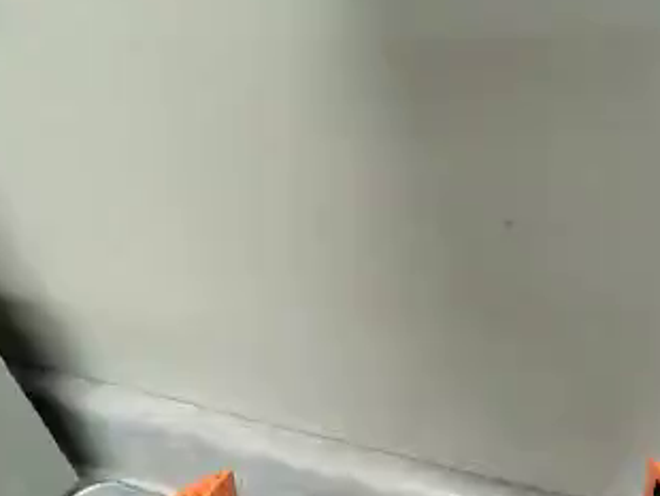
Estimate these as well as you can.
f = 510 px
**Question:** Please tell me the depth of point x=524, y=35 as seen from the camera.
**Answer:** About 232 millimeters.

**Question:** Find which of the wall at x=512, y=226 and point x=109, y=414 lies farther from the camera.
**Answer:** Point x=109, y=414.

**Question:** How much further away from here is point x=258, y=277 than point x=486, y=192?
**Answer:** About 104 millimeters.

